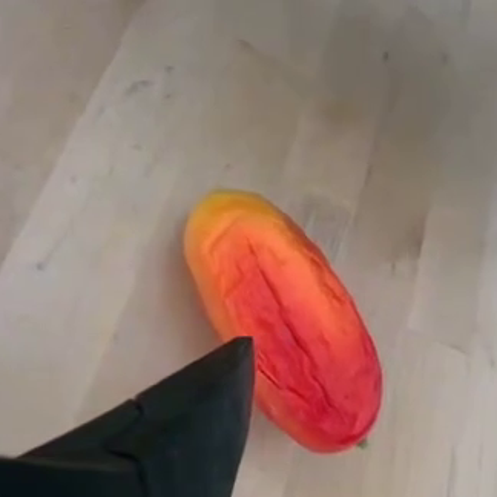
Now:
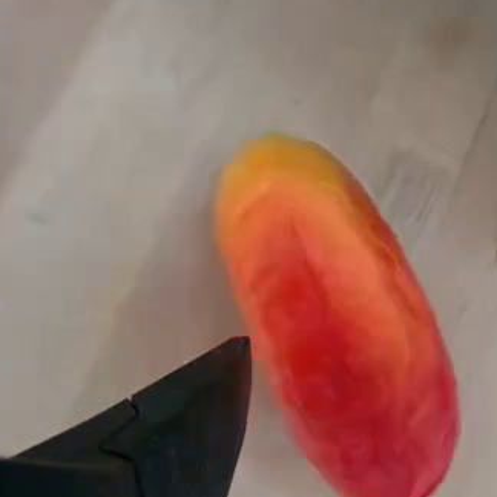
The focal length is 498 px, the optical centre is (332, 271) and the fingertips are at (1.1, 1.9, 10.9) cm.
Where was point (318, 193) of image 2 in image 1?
[266, 225]
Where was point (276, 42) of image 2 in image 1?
[212, 126]
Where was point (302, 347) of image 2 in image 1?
[266, 334]
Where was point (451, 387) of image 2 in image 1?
[374, 353]
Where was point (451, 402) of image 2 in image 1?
[375, 364]
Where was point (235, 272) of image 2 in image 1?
[211, 285]
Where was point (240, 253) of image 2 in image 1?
[214, 271]
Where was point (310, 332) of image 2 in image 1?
[270, 325]
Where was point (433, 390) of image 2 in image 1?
[359, 357]
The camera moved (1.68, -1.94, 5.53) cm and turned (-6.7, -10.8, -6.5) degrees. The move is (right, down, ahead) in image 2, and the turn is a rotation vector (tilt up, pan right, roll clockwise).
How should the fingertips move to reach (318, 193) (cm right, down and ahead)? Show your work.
Match in image 1: (266, 225)
Lens distortion: small
With the camera's turn undone = (266, 225) rotated by (6.7, 10.8, 6.5) degrees = (369, 164)
Disparity in x = 369 − 318 = 51 px
Pixels from centre = 369 − 332 = 37 px
Depth = (focal length × move right − pixels from centre × move ahead) ÷ disparity = (498 × 1.68 − 37 × 5.53) ÷ 51 = (836.64 − 204.61) ÷ 51 = 632.03 ÷ 51 = 12.4 cm
Right of the camera = (x − centre x) × depth ÷ focal length = (318 − 332) × 12.4 ÷ 498 = -0.3 cm
Down from the camera = (y − centre y) × depth ÷ focal length = (193 − 271) × 12.4 ÷ 498 = -1.9 cm
Offset = (right, down, depth) − fingertips = (-0.3, -1.9, 12.4) − (1.1, 1.9, 10.9) = (-1.4, -3.8, 1.5) cm
Is that point where the fingertips would close? no
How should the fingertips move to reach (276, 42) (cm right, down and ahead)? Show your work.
Match in image 1: (212, 126)
Lens distortion: small
With the camera's turn undone = (212, 126) rotated by (6.7, 10.8, 6.5) degrees = (326, 57)
Disparity in x = 326 − 276 = 50 px
Pixels from centre = 326 − 332 = -6 px
Depth = (focal length × move right − pixels from centre × move ahead) ÷ disparity = (498 × 1.68 − (-6) × 5.53) ÷ 50 = (836.64 − (-33.18)) ÷ 50 = 869.82 ÷ 50 = 17.4 cm
Right of the camera = (x − centre x) × depth ÷ focal length = (276 − 332) × 17.4 ÷ 498 = -2.0 cm
Down from the camera = (y − centre y) × depth ÷ focal length = (42 − 271) × 17.4 ÷ 498 = -8.0 cm
Offset = (right, down, depth) − fingertips = (-2.0, -8.0, 17.4) − (1.1, 1.9, 10.9) = (-3.1, -9.9, 6.5) cm
Is that point where the fingertips would close? no
